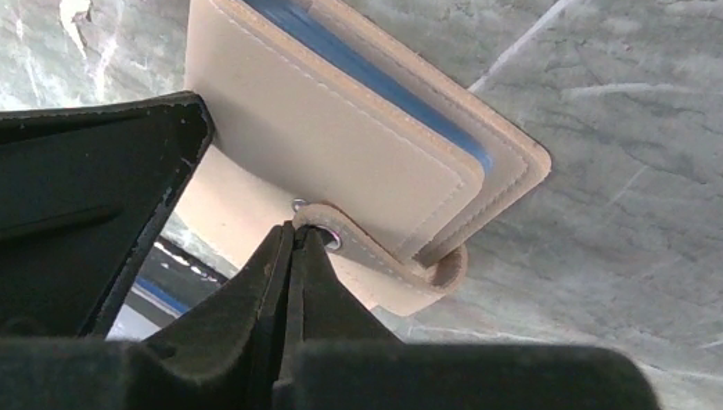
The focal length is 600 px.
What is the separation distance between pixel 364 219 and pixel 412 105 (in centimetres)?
3.7

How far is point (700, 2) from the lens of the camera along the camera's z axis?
0.087 meters

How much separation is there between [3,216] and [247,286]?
53mm

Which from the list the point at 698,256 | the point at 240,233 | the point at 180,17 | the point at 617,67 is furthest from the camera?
the point at 240,233

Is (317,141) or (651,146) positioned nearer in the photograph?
(651,146)

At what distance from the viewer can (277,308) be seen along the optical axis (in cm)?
9.3

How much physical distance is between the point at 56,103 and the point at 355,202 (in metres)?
0.149

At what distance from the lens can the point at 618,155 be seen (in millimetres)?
113

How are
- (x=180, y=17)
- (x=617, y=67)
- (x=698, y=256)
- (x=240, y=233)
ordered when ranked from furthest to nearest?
(x=240, y=233), (x=180, y=17), (x=698, y=256), (x=617, y=67)

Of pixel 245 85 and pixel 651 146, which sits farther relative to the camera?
pixel 245 85

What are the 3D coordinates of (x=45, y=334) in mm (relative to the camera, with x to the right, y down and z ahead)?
(-62, 25, 115)

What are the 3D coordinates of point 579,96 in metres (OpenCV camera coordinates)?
(0.038, -0.019, 0.108)

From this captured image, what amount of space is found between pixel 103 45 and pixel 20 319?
97 millimetres

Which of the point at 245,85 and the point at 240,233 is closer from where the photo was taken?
the point at 245,85

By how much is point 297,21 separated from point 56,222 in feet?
0.211

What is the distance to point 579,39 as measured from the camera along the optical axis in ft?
0.327

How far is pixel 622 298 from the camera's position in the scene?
14.2 centimetres

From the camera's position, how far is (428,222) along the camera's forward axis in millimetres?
139

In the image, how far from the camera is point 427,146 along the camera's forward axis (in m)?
0.123

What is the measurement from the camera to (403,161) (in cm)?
12.9

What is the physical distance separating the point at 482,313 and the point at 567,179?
0.065 metres

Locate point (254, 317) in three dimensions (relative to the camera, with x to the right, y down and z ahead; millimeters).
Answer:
(-16, 16, 87)

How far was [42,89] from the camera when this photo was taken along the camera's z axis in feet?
0.738
